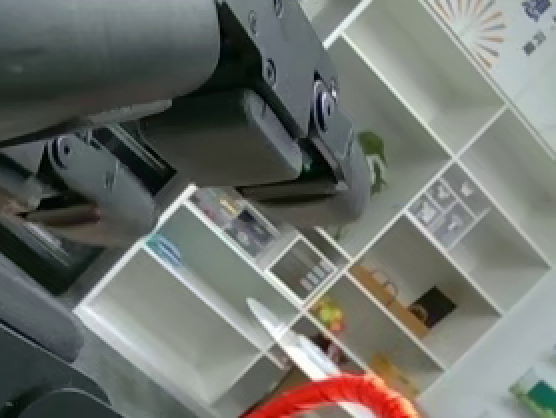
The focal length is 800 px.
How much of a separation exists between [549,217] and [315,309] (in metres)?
1.318

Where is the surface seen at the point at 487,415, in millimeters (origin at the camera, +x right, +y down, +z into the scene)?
(960, 953, 3664)

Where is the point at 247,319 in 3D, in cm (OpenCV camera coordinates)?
(-15.4, 54.1, 386.6)

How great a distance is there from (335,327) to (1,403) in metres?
3.932

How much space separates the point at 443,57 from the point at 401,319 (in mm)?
1286

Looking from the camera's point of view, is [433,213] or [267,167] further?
[433,213]

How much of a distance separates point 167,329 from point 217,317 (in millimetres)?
255

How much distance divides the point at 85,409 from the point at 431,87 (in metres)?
4.038

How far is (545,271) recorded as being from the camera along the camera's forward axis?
13.537ft

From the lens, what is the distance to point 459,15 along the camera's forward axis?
12.035 ft

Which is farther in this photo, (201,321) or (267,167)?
(201,321)

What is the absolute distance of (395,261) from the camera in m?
4.168

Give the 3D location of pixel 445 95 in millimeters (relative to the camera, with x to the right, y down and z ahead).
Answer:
(808, -548, 4052)

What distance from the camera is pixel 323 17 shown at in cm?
382.7

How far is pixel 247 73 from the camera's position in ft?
0.407

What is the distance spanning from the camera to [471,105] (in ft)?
13.254

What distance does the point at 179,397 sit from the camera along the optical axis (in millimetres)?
3745

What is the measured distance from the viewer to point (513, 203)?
420.0cm

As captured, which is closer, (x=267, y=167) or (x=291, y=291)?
(x=267, y=167)

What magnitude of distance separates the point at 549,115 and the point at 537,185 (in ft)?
1.550

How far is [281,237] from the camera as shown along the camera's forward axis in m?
3.810
